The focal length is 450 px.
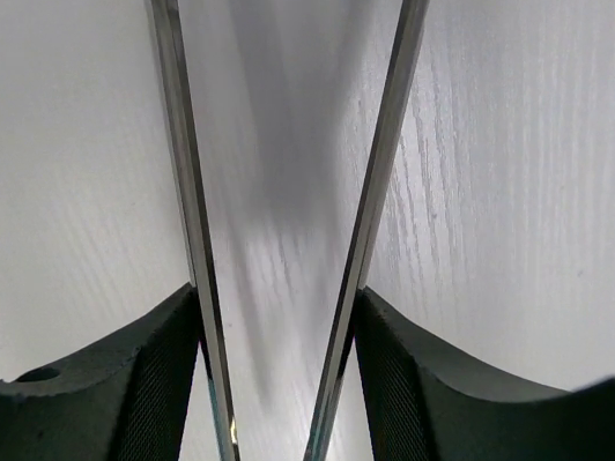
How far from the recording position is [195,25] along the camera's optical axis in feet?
0.460

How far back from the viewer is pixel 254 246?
0.172 meters

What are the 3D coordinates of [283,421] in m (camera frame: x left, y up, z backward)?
(0.011, -0.089, -0.210)

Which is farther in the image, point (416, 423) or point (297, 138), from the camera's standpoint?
point (297, 138)

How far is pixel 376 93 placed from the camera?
0.151 meters

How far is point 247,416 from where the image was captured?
0.683ft

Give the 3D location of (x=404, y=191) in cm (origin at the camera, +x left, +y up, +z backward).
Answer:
(-3.5, 1.4, -16.5)

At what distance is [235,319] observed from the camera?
0.609 feet

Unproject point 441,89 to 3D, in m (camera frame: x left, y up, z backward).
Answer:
(-0.044, 0.046, -0.151)

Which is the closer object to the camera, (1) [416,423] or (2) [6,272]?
(1) [416,423]

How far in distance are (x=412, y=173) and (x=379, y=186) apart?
1.2 cm

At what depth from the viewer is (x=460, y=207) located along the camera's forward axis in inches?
6.64

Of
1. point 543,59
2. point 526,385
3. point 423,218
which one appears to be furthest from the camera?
point 423,218

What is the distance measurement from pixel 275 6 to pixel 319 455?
195mm

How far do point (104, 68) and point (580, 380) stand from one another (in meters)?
0.230

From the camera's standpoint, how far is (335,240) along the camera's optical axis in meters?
0.173

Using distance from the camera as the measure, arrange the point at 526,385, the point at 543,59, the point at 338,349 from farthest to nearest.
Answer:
the point at 338,349
the point at 543,59
the point at 526,385

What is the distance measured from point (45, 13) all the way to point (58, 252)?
3.35 inches

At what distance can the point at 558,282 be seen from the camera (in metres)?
0.183

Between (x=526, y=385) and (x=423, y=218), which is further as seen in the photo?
(x=423, y=218)

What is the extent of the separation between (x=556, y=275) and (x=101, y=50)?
7.28 inches

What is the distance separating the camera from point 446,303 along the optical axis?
0.186 m
